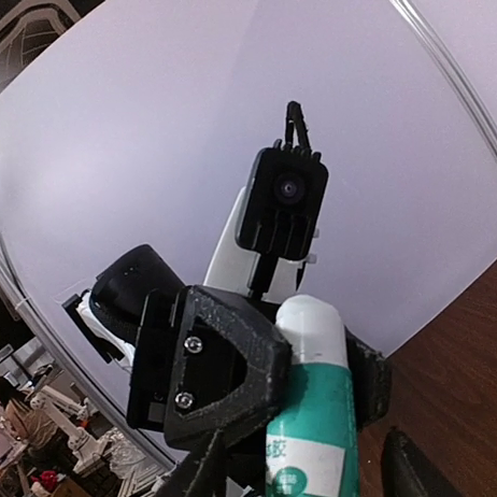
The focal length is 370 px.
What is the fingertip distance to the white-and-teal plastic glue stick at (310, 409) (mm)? 16mm
